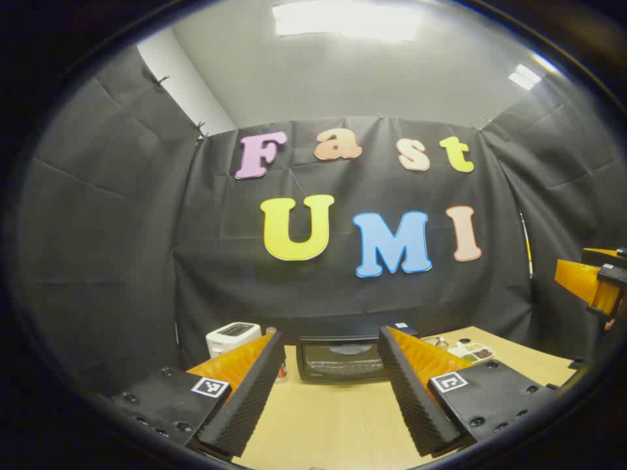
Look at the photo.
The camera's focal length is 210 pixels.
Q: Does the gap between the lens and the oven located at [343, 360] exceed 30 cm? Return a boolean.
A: True
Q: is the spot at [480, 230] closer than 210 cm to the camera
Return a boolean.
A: True
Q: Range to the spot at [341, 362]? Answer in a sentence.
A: The z-distance from the camera to the spot at [341, 362] is 49.1 cm.
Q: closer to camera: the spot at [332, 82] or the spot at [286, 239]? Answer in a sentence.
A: Of the spot at [332, 82] and the spot at [286, 239], the one in front from the camera's view is the spot at [286, 239].
